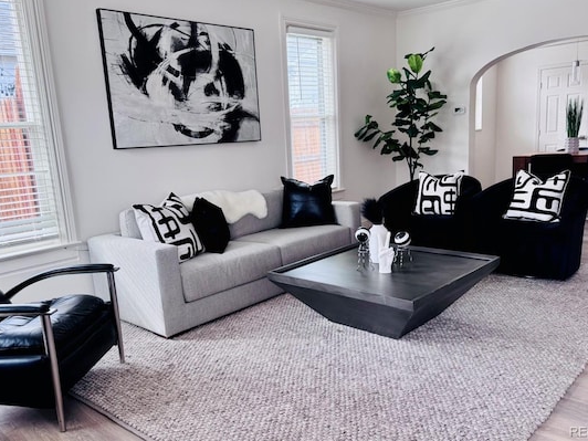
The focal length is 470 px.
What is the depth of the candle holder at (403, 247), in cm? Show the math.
Edges: (400, 231), (402, 267)
True size ≈ 23.7 cm
Size in the image = √((402 - 400)² + (267 - 231)²) = 36 px
Distance = focal length · true size / size in the image = 470 · 23.7 / 36 = 309.4 cm
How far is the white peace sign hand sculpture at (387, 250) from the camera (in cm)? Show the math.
Edges: (387, 231), (385, 273)
True size ≈ 25.7 cm
Size in the image = √((387 - 385)² + (273 - 231)²) = 42 px
Distance = focal length · true size / size in the image = 470 · 25.7 / 42 = 287.6 cm
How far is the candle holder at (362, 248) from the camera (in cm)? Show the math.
Edges: (362, 226), (362, 268)
True size ≈ 28.1 cm
Size in the image = 268 - 226 = 42 px
Distance = focal length · true size / size in the image = 470 · 28.1 / 42 = 314.5 cm
